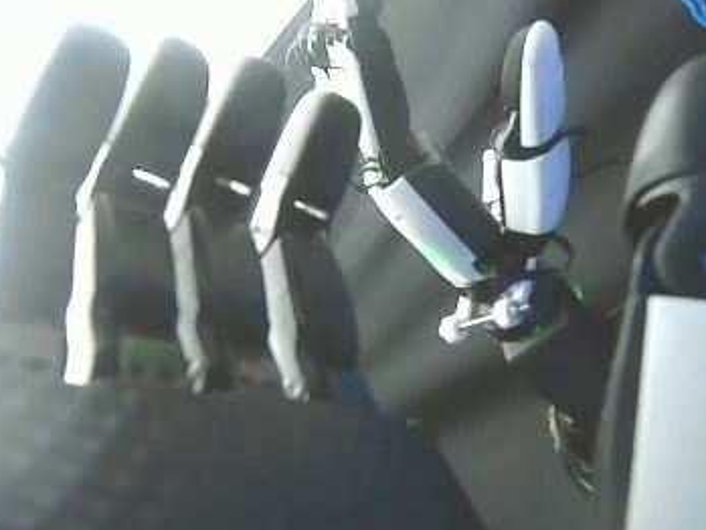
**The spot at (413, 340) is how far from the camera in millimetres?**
around 830 mm

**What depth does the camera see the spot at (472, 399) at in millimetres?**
around 814 mm

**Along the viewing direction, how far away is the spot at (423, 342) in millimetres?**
around 824 mm

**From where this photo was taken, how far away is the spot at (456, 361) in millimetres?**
around 809 mm

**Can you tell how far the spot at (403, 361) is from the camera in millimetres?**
around 845 mm

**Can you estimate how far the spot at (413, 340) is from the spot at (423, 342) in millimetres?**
around 14 mm

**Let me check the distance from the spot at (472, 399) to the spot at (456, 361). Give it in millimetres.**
around 53 mm

